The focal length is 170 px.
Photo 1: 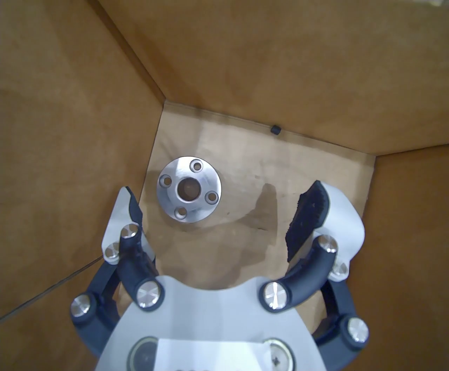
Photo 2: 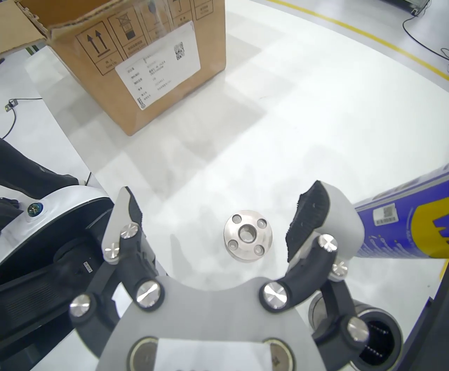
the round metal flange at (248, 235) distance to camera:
21 cm
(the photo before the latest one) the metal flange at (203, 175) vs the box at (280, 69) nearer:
The box
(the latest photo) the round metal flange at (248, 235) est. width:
6 cm
